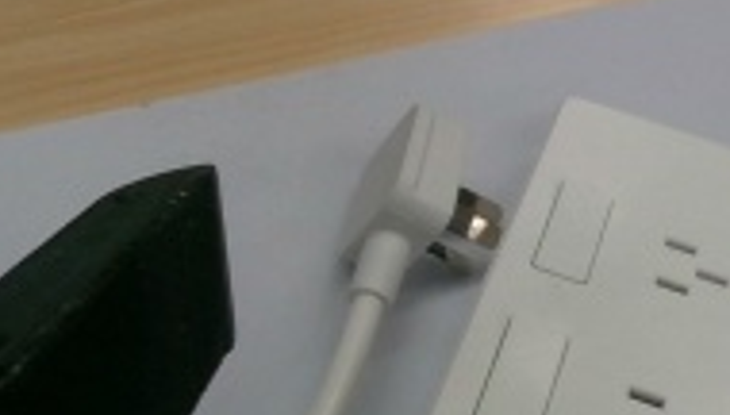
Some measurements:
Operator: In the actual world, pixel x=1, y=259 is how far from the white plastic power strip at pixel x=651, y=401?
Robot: 16.1 cm
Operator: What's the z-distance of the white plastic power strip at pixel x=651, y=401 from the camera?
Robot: 17.3 cm
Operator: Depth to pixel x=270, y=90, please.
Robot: 26.7 cm
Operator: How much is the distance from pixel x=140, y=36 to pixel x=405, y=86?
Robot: 10.6 cm
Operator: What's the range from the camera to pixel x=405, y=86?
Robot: 27.0 cm
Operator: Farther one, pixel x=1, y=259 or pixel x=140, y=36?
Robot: Pixel x=140, y=36
